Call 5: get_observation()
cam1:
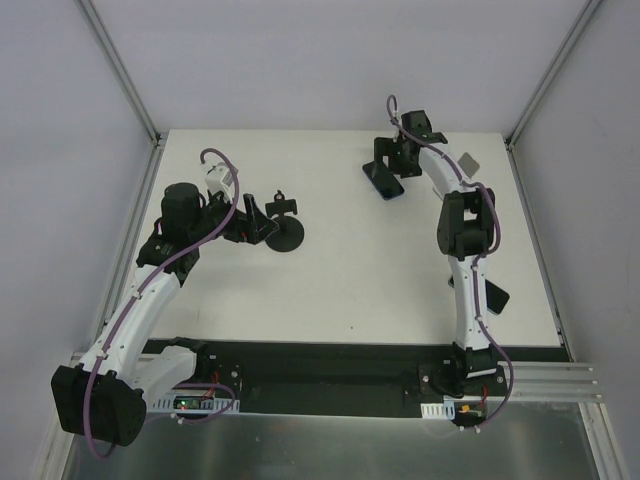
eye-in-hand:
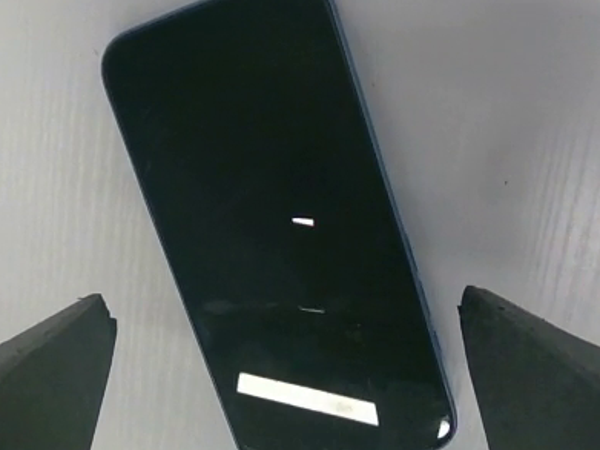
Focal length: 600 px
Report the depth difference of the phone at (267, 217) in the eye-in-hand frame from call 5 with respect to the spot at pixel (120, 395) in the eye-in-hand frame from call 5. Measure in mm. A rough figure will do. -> about -34 millimeters
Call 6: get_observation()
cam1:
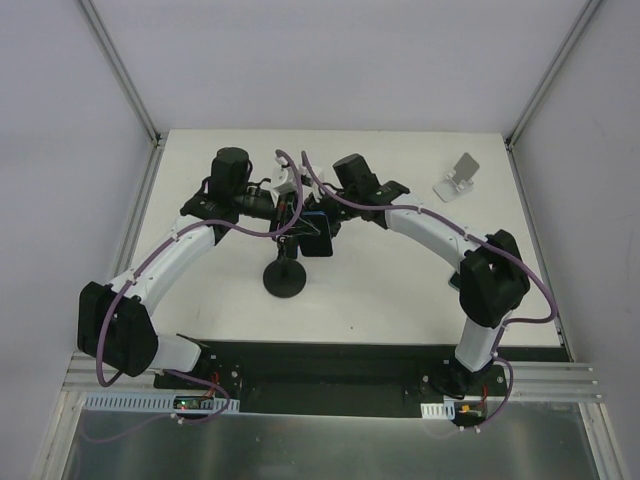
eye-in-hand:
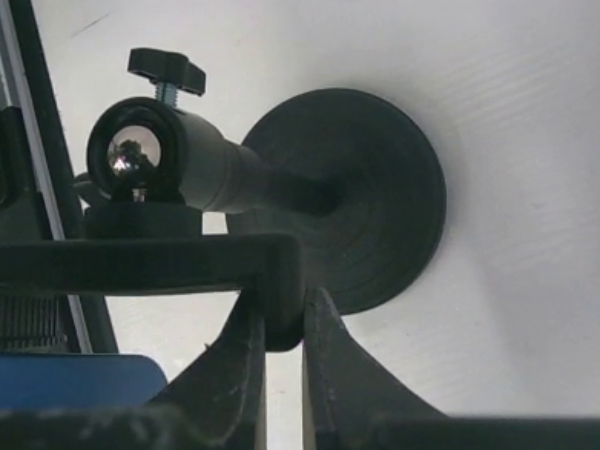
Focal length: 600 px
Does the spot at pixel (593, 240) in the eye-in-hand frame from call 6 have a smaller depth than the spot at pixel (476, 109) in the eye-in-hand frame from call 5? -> no
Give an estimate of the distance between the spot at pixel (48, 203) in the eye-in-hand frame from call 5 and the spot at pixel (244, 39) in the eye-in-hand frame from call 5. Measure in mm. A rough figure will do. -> about 87 millimeters
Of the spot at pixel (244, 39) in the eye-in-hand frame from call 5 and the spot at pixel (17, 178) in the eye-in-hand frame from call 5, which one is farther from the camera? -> the spot at pixel (17, 178) in the eye-in-hand frame from call 5
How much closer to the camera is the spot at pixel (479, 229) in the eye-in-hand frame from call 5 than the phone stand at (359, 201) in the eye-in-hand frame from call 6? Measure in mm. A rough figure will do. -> 123 millimeters
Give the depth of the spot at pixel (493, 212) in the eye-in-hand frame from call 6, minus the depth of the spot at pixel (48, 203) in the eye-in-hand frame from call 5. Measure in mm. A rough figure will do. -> 79 millimeters
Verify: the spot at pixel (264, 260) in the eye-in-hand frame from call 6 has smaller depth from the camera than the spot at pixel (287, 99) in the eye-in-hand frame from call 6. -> yes
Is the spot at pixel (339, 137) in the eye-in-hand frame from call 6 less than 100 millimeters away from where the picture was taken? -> no
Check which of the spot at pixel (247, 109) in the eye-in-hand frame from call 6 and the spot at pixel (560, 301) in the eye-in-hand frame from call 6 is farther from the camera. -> the spot at pixel (247, 109) in the eye-in-hand frame from call 6
